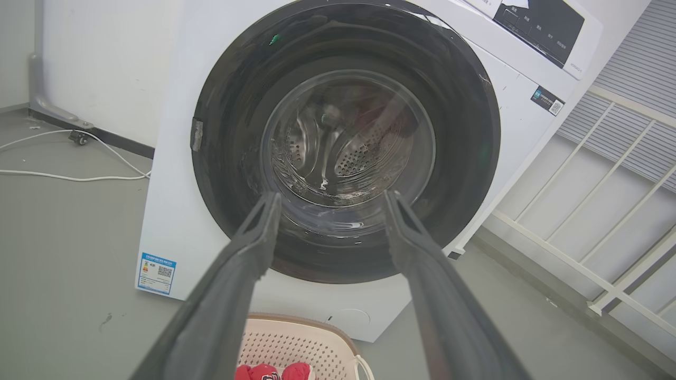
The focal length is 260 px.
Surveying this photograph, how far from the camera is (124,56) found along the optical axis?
2.776 ft

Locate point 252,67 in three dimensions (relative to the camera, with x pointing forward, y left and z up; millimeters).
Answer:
(359, 118, 161)

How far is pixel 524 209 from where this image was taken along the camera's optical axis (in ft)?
5.49

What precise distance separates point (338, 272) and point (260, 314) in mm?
178

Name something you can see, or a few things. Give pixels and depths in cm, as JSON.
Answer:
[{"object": "white railing", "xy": [614, 290], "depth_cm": 135.0}]

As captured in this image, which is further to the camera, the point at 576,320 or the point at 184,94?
the point at 576,320

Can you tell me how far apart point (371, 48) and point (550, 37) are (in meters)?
0.31

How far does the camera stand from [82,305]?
0.51 metres

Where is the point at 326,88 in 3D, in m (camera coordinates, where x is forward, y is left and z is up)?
(0.421, 0.017, 0.154)

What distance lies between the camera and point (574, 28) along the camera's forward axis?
0.41 metres

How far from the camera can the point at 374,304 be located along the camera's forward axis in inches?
24.82

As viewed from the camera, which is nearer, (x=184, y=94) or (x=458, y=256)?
(x=184, y=94)

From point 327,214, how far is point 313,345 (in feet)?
0.94

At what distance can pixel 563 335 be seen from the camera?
1.18 meters

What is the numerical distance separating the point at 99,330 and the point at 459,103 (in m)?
0.79

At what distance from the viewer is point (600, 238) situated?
147.4cm

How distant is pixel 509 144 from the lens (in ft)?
1.51

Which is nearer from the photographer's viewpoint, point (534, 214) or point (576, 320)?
point (576, 320)
